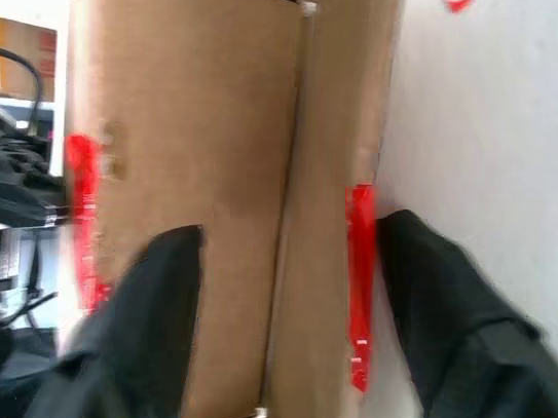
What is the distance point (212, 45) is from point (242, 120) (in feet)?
0.08

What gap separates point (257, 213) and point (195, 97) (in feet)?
0.14

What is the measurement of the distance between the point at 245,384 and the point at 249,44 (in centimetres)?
11.7

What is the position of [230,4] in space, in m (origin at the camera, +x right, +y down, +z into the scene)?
(-0.014, -0.060, 0.116)

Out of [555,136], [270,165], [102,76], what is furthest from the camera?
[270,165]

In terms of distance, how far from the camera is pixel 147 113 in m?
0.11

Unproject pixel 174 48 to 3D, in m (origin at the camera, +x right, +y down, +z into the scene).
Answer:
(-0.029, -0.044, 0.108)

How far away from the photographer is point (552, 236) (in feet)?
0.24

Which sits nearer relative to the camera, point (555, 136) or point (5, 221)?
point (555, 136)

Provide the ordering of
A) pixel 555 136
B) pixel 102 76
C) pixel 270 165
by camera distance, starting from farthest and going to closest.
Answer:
pixel 270 165 > pixel 102 76 > pixel 555 136

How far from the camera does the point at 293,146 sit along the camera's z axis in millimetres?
137

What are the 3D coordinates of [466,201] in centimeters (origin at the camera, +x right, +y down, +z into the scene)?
(3.9, -0.2, 8.3)

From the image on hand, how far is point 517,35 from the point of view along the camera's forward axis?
0.08 m

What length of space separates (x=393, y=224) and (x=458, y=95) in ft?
0.10

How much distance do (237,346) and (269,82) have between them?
9.0 centimetres

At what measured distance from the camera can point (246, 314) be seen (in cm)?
13.9

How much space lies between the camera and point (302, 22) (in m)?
0.13

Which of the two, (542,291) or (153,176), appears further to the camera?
(153,176)

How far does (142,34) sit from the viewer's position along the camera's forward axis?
0.337 ft

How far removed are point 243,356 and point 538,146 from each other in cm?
11.1

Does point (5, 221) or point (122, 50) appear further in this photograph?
point (5, 221)

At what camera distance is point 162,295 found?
0.227 feet

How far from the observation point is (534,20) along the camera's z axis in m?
0.07
